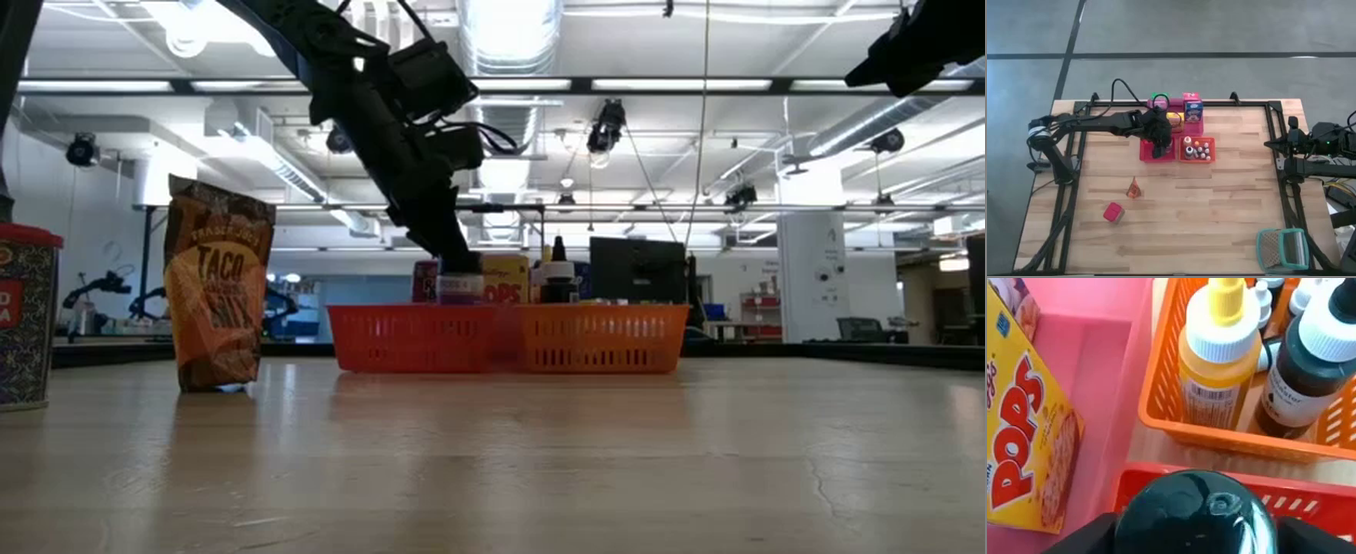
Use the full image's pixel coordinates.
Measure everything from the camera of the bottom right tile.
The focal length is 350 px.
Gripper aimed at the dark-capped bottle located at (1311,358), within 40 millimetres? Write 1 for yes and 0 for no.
0

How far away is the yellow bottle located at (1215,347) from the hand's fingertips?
67 millimetres

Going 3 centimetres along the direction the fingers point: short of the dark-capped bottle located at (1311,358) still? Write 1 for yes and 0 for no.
1

